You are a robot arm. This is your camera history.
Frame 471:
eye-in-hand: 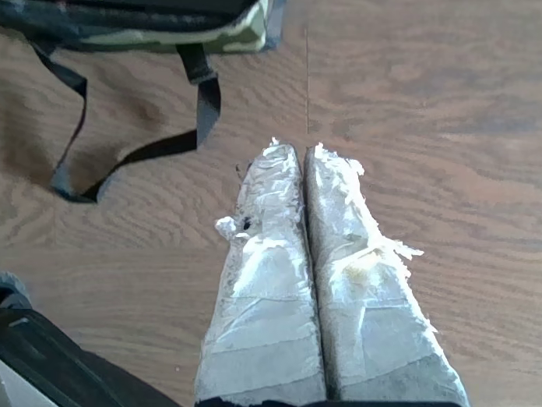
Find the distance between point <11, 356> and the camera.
About 349 millimeters.
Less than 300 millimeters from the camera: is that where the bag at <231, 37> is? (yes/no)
No.
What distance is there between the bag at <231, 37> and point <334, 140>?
About 183 millimeters.
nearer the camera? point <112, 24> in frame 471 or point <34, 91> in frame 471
Point <112, 24> in frame 471.
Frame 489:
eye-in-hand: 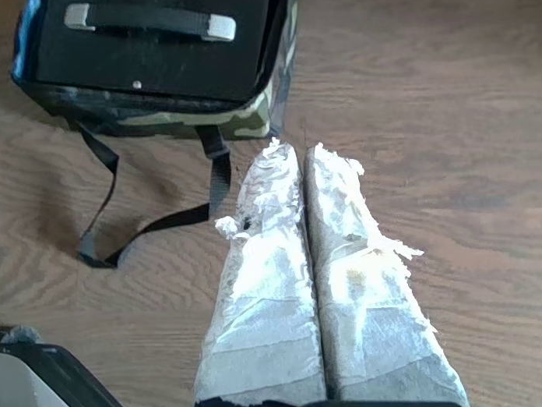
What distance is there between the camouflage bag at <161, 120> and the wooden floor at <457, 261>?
About 410 millimeters.
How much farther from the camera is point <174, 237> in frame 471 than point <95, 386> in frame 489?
147 millimeters.
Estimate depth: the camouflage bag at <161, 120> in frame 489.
About 560 millimeters.
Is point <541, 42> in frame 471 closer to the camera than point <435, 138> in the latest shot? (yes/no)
Yes.
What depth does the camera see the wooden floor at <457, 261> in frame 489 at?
About 650 millimeters.
